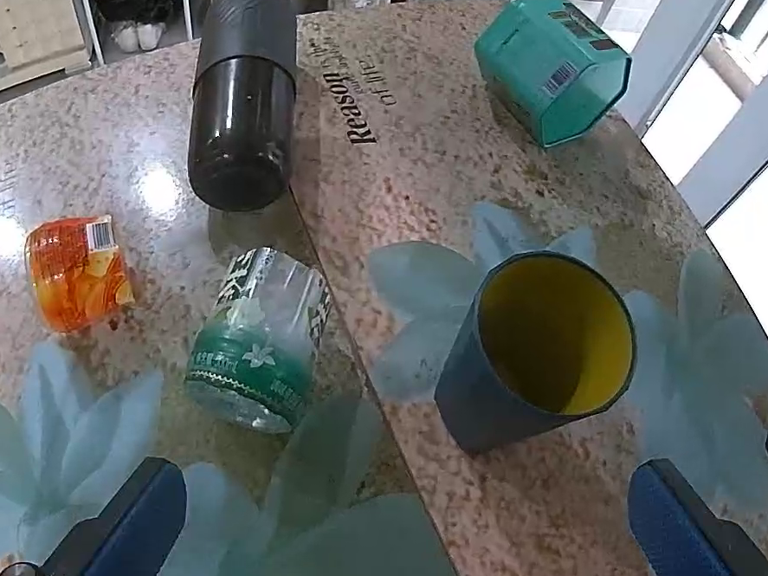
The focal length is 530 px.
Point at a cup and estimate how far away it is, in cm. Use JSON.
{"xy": [544, 351], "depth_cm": 27.5}
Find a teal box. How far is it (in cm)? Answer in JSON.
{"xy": [544, 58], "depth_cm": 35.9}
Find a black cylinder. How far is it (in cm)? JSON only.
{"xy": [245, 74], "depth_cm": 31.2}
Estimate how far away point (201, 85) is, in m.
0.31
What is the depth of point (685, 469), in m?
0.32
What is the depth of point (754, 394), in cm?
36.1
